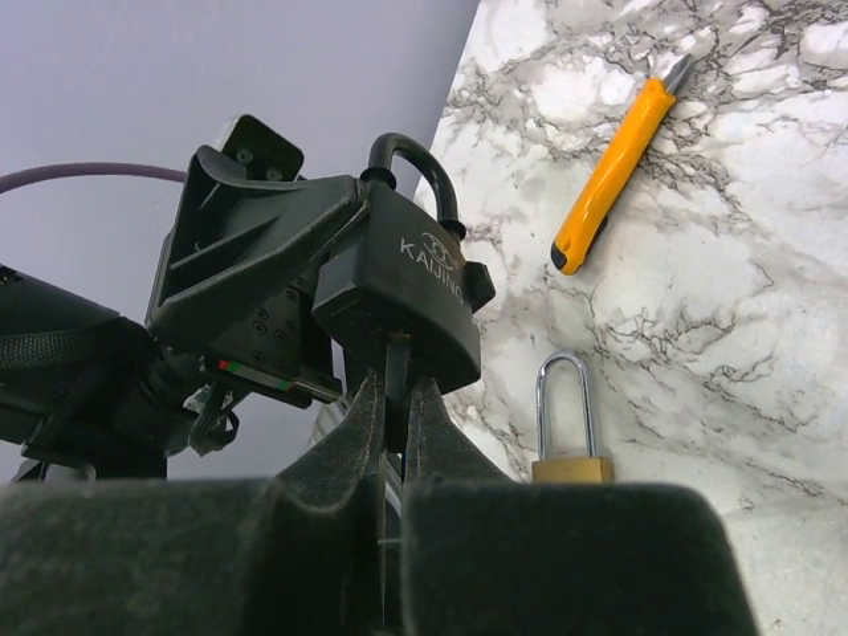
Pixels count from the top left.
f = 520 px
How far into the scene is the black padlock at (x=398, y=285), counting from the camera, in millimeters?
~145 millimeters
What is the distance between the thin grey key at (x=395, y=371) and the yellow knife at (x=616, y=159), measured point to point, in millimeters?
~247 millimeters
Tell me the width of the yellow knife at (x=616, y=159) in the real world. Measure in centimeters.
~2.2 centimeters
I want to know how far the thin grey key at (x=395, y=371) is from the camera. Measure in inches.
~5.5 inches
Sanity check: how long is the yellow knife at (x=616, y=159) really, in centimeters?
~14.2 centimeters
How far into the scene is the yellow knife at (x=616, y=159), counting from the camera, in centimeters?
~32.0 centimeters
